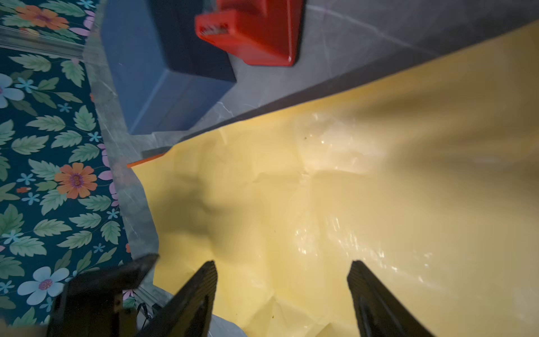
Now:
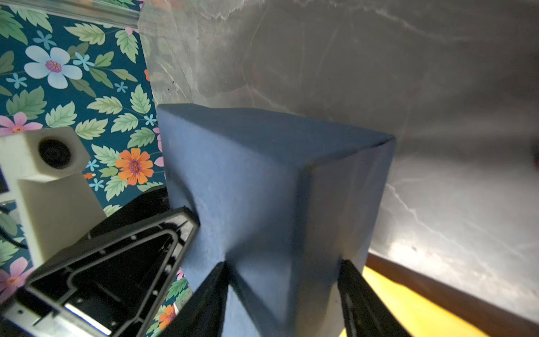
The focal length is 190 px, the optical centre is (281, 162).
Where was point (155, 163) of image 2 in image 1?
[99, 176]
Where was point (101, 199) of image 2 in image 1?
[35, 213]
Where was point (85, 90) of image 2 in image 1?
[26, 109]
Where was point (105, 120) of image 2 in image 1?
[46, 137]
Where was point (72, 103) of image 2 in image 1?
[10, 121]
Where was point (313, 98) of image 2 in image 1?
hidden
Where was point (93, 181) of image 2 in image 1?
[28, 195]
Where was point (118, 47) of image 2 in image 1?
[64, 73]
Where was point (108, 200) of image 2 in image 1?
[43, 214]
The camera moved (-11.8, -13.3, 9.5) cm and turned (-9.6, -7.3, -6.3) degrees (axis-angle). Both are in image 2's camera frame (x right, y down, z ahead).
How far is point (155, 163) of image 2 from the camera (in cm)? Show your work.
Same point in image 1: (99, 176)
Lens distortion: small
Corrected for the turn = (99, 176) rotated by (9.6, 7.3, 6.3) degrees = (140, 127)
Parallax in y = 127 - 163 = -36 px
Pixels from centre = 127 - 162 = -35 px
Depth = (focal length * move down - pixels from centre * move ahead) / parallax = (190 * (-13.3) - (-35) * 9.5) / (-36) = (-2527 - (-332.5)) / (-36) = -2194.5 / (-36) = 61.0 cm
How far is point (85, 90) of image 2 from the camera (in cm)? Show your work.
Same point in image 1: (26, 109)
Lens distortion: small
Corrected for the turn = (26, 109) rotated by (9.6, 7.3, 6.3) degrees = (78, 58)
Parallax in y = 58 - 90 = -32 px
Pixels from centre = 58 - 162 = -104 px
Depth = (focal length * move down - pixels from centre * move ahead) / parallax = (190 * (-13.3) - (-104) * 9.5) / (-32) = (-2527 - (-988)) / (-32) = -1539 / (-32) = 48.1 cm
